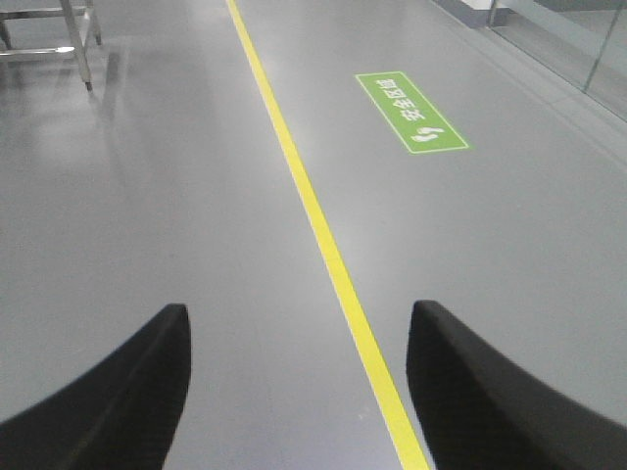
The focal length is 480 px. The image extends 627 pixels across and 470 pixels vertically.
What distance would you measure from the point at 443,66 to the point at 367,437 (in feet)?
7.05

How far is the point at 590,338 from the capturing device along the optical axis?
1.31 meters

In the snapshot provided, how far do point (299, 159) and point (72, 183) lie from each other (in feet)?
2.73

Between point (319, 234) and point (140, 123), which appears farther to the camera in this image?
point (140, 123)

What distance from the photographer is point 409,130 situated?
2.11 meters

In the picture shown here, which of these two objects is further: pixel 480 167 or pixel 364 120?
pixel 364 120

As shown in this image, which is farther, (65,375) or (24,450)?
(65,375)

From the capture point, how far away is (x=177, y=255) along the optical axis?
1477mm

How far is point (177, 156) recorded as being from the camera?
6.188ft

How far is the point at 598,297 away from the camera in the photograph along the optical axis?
1428mm

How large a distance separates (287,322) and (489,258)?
686 millimetres

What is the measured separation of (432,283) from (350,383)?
1.396ft

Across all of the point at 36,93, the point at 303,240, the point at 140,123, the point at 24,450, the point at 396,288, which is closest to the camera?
the point at 24,450

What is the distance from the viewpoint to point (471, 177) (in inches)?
73.32

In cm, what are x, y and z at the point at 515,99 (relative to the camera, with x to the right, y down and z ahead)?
(104.1, -56.5, 239.7)

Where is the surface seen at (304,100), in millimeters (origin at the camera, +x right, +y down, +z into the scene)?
(2, -538, 2287)

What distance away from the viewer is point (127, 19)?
299.6 centimetres

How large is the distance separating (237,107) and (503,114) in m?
1.23

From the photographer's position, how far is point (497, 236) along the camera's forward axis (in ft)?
5.28

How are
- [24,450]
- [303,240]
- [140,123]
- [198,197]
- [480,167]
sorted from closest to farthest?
[24,450]
[303,240]
[198,197]
[480,167]
[140,123]

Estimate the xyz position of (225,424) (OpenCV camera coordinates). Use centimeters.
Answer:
(-17.3, 46.8, 108.4)

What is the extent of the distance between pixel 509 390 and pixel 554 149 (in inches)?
87.60

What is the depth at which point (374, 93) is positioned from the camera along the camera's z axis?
2367 millimetres
